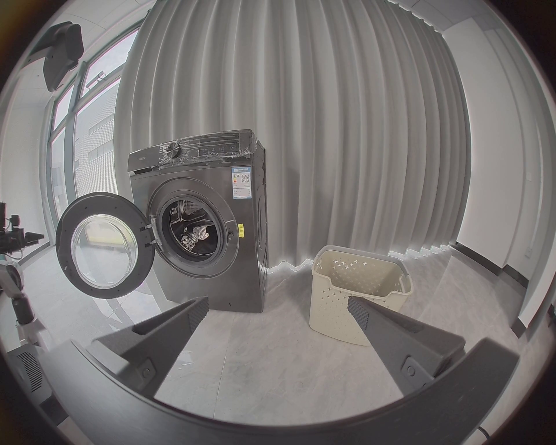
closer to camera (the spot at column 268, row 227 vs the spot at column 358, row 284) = spot at column 358, row 284
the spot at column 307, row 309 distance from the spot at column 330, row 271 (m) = 0.250
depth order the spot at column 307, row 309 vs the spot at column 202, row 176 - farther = spot at column 307, row 309
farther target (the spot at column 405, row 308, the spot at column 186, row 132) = spot at column 186, row 132
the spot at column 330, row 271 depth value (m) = 0.724
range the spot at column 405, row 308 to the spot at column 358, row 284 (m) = 0.406
